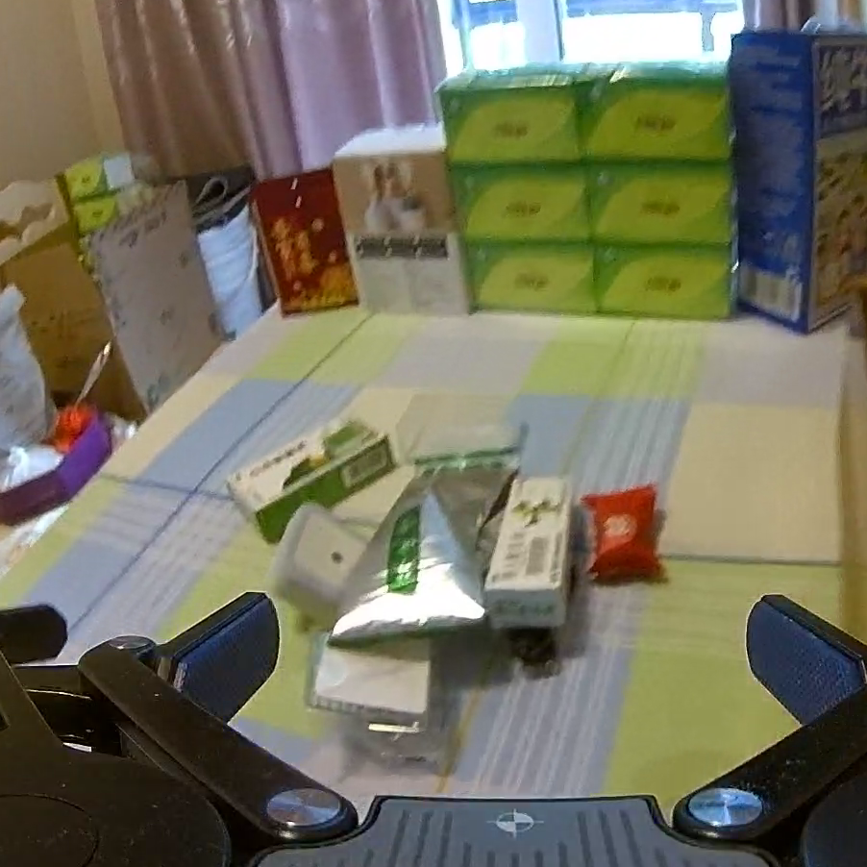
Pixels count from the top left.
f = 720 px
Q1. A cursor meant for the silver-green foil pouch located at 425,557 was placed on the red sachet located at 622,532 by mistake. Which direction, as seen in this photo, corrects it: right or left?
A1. Left

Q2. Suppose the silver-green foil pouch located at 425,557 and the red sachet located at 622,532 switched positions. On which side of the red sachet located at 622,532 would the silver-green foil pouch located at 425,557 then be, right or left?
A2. Right

